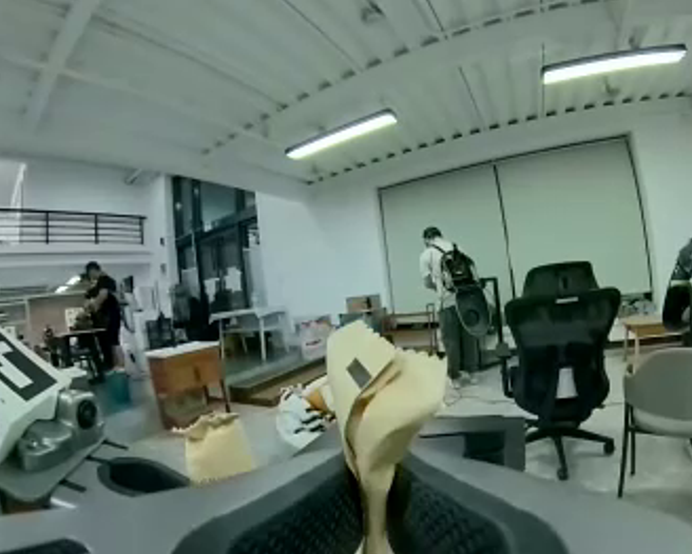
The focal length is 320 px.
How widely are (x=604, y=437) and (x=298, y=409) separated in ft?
6.549

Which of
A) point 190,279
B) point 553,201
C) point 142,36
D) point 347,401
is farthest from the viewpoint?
point 190,279

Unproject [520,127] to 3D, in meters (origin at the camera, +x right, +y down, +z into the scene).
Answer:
(2.272, -2.035, 3.705)

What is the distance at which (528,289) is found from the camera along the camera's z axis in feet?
4.374

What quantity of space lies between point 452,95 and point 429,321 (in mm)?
2923

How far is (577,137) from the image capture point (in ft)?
10.944

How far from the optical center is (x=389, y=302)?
15.890 ft

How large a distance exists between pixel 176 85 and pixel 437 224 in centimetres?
359.3

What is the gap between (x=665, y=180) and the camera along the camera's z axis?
2.747 m

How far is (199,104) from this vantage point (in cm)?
274.0

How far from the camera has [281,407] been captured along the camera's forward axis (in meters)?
2.269

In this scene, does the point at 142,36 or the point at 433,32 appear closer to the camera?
the point at 142,36

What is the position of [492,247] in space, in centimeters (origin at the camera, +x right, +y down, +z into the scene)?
(198.9, -42.0, 408.3)

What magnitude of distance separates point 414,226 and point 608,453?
3810mm

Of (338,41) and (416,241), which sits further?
(416,241)

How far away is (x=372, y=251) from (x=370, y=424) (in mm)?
4836

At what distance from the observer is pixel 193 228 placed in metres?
5.827

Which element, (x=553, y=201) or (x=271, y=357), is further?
(x=271, y=357)

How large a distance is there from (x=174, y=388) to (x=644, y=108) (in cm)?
634.7

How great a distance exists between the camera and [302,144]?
10.486 feet

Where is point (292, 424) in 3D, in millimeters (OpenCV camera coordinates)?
(-391, 1032, 2116)

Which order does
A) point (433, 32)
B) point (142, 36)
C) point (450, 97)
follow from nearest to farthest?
point (142, 36) < point (433, 32) < point (450, 97)

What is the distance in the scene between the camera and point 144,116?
8.935 feet
